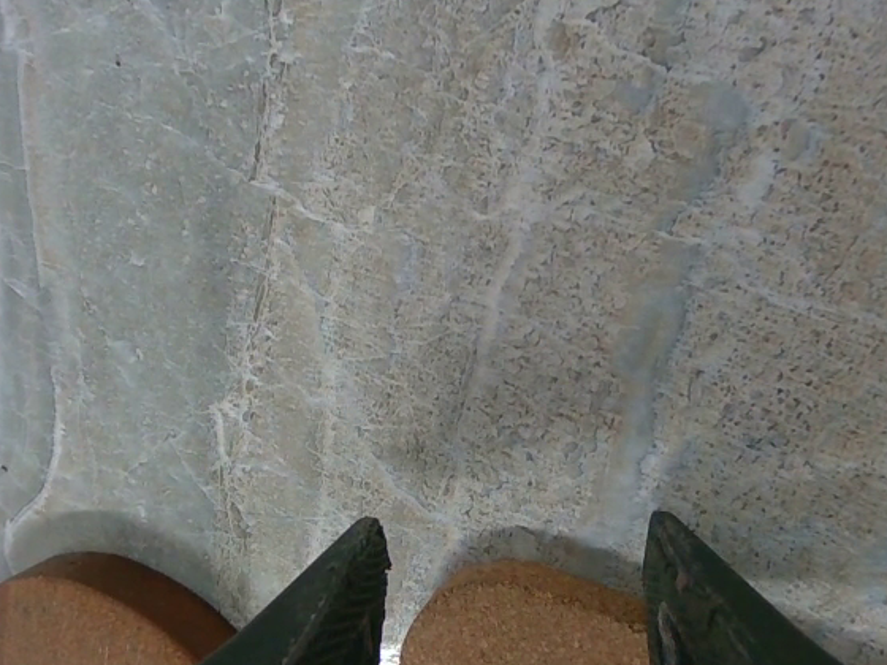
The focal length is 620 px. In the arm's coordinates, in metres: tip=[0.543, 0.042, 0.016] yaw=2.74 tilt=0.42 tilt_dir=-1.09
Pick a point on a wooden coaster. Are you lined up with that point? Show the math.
Wooden coaster: at (89, 626)
Spot straight below the gripper: (530, 523)
Error right in the picture ≈ -0.095 m
Error up in the picture ≈ -0.035 m
Picture right, in the arm's axes = (cos(yaw), sin(yaw)) = (cos(2.74), sin(2.74)) = (-0.920, 0.391)
Picture up, in the arm's axes = (-sin(yaw), cos(yaw)) = (-0.391, -0.920)
Move = error right · picture right + error up · picture up = -0.095 · (-0.920, 0.391) + (-0.035) · (-0.391, -0.920) = (0.101, -0.005) m
Target = tip + move = (0.543, 0.042) + (0.101, -0.005) = (0.644, 0.037) m
Length of the move = √(0.101² + (-0.005)²) = 0.101 m
Lined up (within 0.02 m)? 0.101 ≥ 0.02, so no
